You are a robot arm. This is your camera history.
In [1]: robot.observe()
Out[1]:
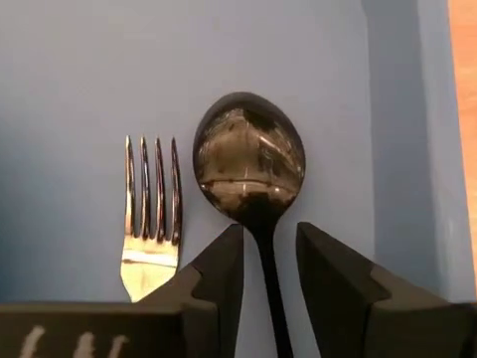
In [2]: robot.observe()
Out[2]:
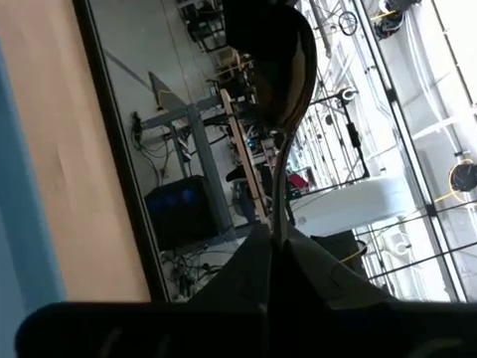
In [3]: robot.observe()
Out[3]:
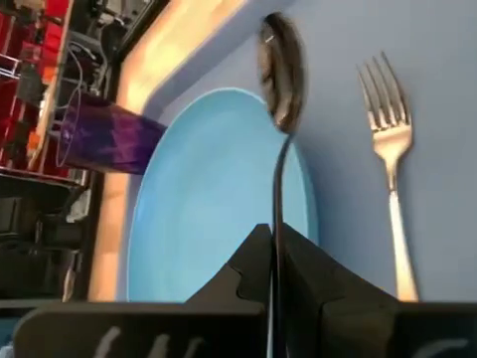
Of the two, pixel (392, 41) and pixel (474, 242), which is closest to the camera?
pixel (474, 242)
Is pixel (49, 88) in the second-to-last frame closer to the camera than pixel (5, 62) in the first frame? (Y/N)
N
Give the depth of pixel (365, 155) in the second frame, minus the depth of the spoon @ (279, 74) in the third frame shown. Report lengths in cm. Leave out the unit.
385.4
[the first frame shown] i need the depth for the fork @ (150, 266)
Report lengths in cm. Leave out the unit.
11.3
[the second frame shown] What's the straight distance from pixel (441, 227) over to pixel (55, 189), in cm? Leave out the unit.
425.1
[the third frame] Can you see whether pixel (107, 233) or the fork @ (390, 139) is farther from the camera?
pixel (107, 233)
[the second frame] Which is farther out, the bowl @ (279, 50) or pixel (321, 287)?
bowl @ (279, 50)
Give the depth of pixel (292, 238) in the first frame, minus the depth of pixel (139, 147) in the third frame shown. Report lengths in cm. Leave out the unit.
-24.5
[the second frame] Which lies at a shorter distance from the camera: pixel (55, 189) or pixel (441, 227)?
pixel (55, 189)
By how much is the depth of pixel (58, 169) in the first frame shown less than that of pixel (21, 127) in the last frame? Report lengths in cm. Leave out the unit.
335.2
